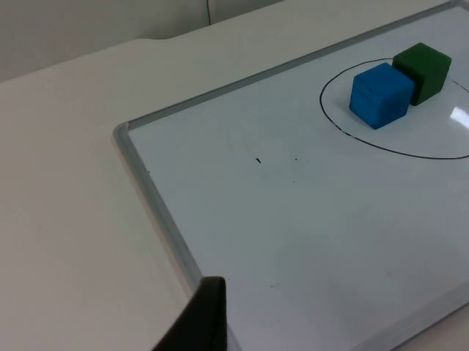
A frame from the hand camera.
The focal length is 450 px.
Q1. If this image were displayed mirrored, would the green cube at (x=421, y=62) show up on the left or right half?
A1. left

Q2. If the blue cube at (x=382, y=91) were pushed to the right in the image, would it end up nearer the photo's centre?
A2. no

